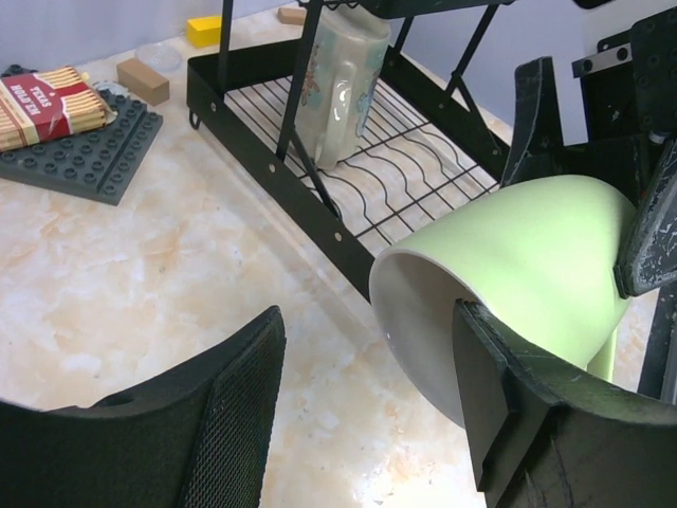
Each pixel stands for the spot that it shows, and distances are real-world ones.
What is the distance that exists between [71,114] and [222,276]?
0.649 ft

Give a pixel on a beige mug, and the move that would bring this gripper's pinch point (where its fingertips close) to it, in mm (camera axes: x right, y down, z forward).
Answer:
(341,85), offset (-9, -178, 282)

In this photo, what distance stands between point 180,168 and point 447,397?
389 mm

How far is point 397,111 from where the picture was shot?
2.103ft

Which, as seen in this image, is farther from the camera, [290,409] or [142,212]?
[142,212]

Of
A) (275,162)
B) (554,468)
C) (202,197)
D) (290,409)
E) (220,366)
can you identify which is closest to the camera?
(554,468)

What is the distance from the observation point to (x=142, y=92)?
51.8cm

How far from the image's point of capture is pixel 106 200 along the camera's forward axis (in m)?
0.430

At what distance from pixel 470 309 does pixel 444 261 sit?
0.018 metres

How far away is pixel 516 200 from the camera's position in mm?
167

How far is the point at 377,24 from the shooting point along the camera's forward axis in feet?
1.389

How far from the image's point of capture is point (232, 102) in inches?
22.19

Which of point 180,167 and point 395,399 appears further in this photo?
point 180,167

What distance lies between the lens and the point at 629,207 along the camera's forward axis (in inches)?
6.88

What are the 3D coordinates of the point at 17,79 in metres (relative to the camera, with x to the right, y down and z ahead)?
(-0.289, -0.157, 0.433)

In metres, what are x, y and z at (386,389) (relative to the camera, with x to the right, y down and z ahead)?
(0.043, 0.119, 0.398)

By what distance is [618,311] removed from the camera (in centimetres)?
15.8

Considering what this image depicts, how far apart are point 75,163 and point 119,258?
9.9 centimetres
